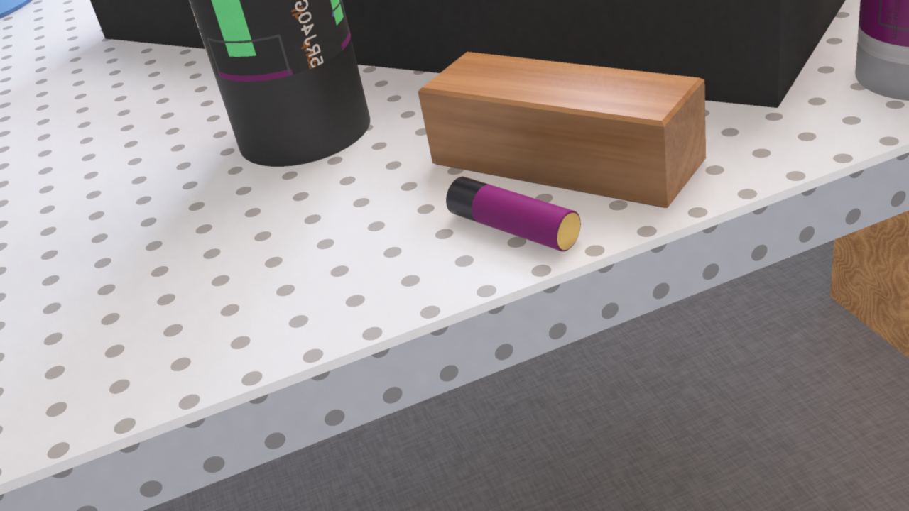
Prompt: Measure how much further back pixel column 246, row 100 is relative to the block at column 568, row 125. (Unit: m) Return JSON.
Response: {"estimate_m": 0.056}

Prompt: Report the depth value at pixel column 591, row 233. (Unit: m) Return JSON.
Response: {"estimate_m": 0.334}

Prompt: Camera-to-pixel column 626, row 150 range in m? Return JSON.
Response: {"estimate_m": 0.333}

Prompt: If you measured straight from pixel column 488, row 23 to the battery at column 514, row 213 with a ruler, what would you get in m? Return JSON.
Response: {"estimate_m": 0.135}

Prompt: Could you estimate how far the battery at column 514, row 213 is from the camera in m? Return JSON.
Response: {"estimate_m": 0.330}

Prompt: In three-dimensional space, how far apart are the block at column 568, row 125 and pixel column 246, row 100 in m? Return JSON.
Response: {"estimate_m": 0.138}

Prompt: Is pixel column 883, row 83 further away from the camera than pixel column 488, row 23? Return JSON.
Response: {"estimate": false}

